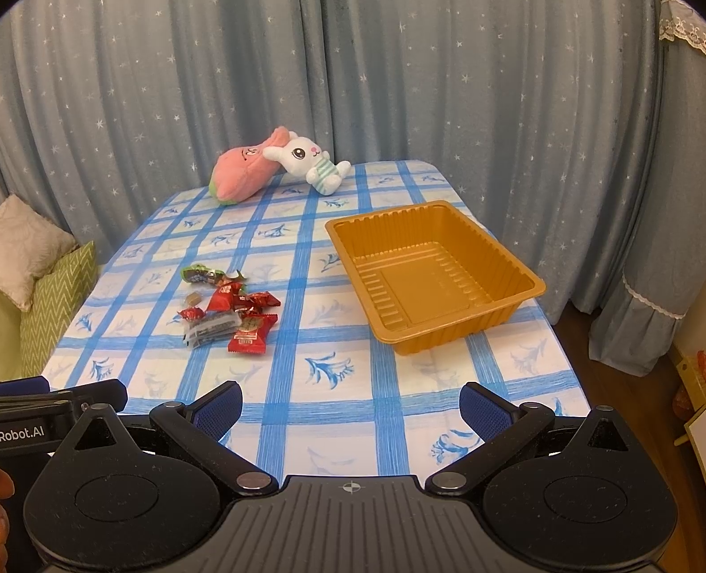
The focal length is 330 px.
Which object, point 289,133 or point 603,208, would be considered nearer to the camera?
point 289,133

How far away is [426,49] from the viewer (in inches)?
30.42

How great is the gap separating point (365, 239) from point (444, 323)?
0.251 m

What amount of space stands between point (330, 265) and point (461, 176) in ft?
2.275

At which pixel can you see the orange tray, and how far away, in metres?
[514, 301], 0.337 metres

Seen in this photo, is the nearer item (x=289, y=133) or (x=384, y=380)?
(x=384, y=380)

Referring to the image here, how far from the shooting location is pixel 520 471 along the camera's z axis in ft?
0.175

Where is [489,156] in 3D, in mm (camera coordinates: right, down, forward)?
(433, -418, 945)

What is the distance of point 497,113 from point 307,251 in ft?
2.527

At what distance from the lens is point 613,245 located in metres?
1.103

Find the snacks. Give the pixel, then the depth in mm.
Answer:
[226, 305], 447 mm

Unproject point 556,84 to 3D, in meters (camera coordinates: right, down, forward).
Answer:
(0.670, -0.680, 0.803)

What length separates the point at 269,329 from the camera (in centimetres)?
42.4

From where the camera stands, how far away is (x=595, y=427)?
0.206 feet

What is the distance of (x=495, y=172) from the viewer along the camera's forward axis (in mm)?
1005

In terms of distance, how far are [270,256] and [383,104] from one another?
0.622m

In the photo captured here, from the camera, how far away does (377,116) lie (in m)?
0.876

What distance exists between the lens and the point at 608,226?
107.9 cm

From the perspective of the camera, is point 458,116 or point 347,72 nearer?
point 347,72
